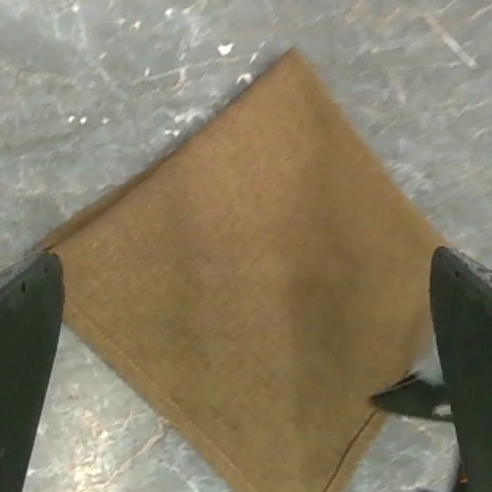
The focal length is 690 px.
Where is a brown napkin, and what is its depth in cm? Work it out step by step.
Position in the image: (248, 259)
Edges: (163, 160), (373, 435)
Apparent size = √((373 − 163)² + (435 − 160)²) = 346 px
Actual size ≈ 23.6 cm
Depth = focal length × actual size / apparent size = 690 × 23.6 / 346 = 47.1 cm
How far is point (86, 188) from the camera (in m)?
0.40
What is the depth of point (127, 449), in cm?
38.4
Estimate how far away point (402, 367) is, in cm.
49.4
